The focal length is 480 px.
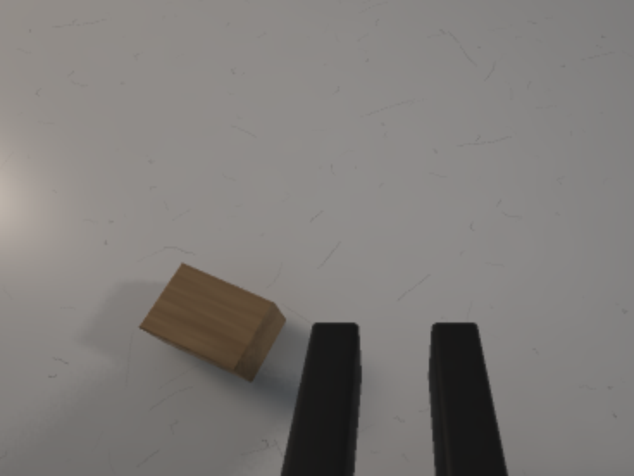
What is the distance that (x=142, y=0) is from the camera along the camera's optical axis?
23.1 cm

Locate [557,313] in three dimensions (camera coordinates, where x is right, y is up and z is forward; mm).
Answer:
(78, -24, 141)

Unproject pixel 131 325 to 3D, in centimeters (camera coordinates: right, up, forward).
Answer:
(-5.6, -2.8, 16.2)

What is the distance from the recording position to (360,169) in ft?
0.581

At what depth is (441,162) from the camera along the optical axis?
0.174 m

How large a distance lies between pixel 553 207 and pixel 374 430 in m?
0.098

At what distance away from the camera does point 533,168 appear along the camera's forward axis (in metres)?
0.167

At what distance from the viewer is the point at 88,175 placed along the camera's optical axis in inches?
7.54

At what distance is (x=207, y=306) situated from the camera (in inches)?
5.59

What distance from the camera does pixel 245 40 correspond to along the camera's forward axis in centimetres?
21.3

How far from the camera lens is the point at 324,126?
7.41 inches

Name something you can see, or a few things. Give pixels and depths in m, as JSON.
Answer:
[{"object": "block", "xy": [214, 321], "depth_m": 0.140}]
